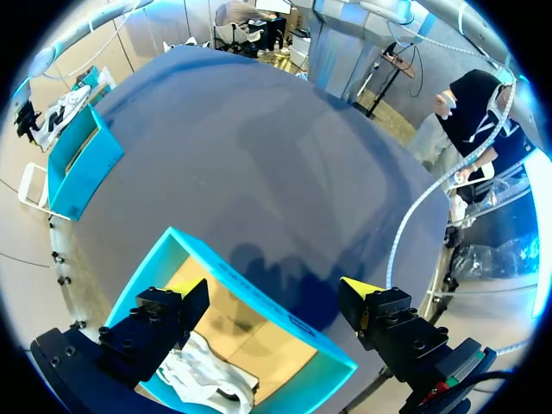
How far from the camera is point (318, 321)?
0.338 m

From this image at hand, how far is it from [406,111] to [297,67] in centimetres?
149.0

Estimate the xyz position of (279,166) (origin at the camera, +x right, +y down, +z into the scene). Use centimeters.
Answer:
(1.3, -11.0, 43.7)

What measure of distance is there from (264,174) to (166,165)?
266 mm

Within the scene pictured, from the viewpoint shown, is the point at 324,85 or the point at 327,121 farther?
the point at 324,85

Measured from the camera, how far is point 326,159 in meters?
0.455

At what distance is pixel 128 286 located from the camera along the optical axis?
19.9cm

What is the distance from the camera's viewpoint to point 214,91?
509 mm

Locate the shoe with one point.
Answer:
(207, 379)

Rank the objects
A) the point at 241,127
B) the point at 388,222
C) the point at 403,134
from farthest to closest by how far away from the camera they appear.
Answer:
the point at 403,134, the point at 241,127, the point at 388,222

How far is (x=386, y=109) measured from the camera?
5.573 feet

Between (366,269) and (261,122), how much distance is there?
18.87 inches

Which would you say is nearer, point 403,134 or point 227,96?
point 227,96

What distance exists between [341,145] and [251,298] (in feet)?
1.489

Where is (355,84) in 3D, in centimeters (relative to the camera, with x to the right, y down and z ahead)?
(44.6, -69.3, 75.2)

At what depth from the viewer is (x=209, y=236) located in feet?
1.227

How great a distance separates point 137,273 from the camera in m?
0.208

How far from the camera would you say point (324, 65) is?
67.0cm
